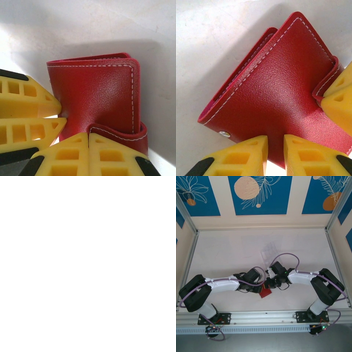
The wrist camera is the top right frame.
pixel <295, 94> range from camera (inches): 3
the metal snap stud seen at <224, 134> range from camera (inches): 3
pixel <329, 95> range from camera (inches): 3
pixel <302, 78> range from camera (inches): 3
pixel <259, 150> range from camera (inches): 3
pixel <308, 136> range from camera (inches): 4
